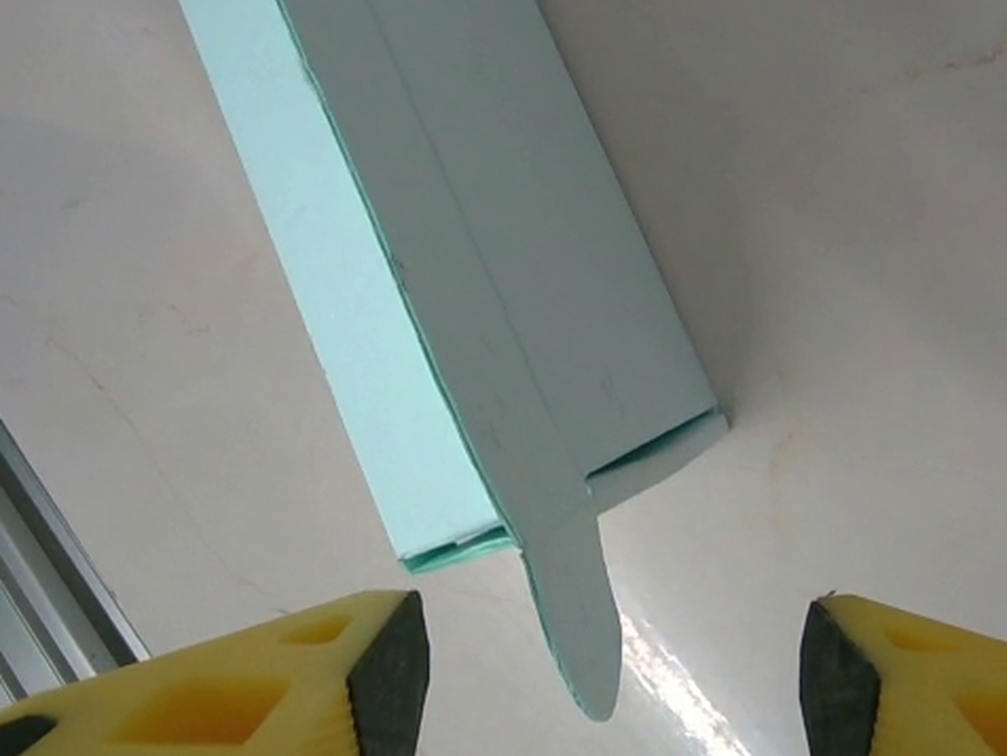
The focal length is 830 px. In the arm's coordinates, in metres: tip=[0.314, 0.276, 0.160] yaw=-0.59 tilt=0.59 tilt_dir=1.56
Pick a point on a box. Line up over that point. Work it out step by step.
Box: pixel (438, 250)
Spot straight below the gripper: (792, 466)
Gap right in the image: about -0.046 m
Gap up in the image: about 0.049 m
Image right, in the arm's axes = (cos(yaw), sin(yaw)) = (cos(-0.59), sin(-0.59)) = (0.831, -0.556)
Image up, in the arm's axes = (-sin(yaw), cos(yaw)) = (0.556, 0.831)
Move = gap right * image right + gap up * image up = -0.046 * (0.831, -0.556) + 0.049 * (0.556, 0.831) = (-0.011, 0.066) m
Goal = tip + move = (0.314, 0.276) + (-0.011, 0.066) = (0.303, 0.342) m
Length of the move = sqrt((-0.011)^2 + 0.066^2) = 0.067 m
Lined up before moving (within 0.02 m)? 0.067 >= 0.02, so no
